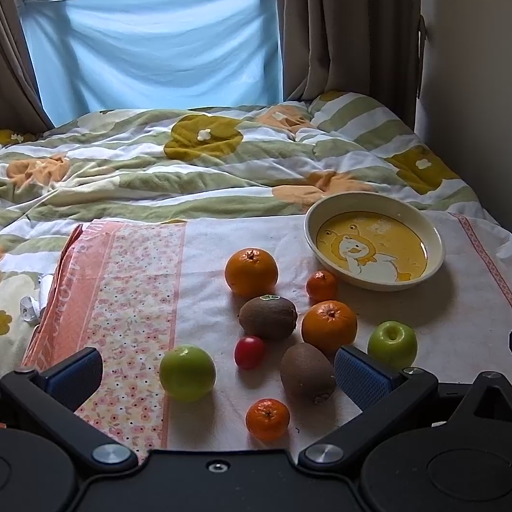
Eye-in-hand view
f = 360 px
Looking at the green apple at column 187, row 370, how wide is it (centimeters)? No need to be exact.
5 centimeters.

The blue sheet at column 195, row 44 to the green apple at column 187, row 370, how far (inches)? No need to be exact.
61 inches.

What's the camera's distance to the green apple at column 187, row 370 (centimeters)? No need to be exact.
32 centimeters.

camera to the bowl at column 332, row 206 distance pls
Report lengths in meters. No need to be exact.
0.52 meters.

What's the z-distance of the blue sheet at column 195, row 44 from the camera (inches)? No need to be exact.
55 inches.

